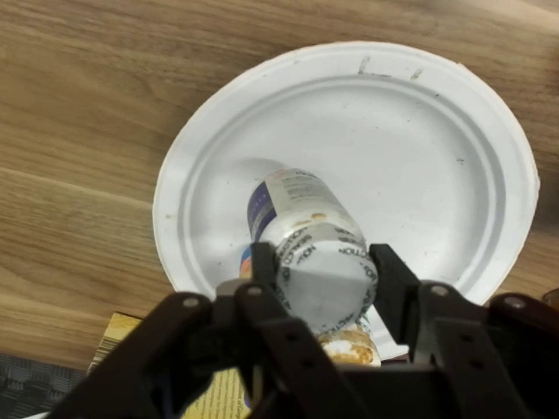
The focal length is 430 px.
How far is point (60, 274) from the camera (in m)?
0.30
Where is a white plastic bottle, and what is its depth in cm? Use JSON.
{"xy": [318, 251], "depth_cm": 14.8}
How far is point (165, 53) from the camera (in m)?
0.23
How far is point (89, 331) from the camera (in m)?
0.33
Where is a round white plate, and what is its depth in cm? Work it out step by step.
Location: (411, 174)
Edges: (162, 165), (538, 175)
Apparent size = sqrt((538 - 162)**2 + (175 - 165)**2) = 376 px
True size ~ 20.2 cm
Distance = focal length * true size / apparent size = 430 * 20.2 / 376 = 23.1 cm
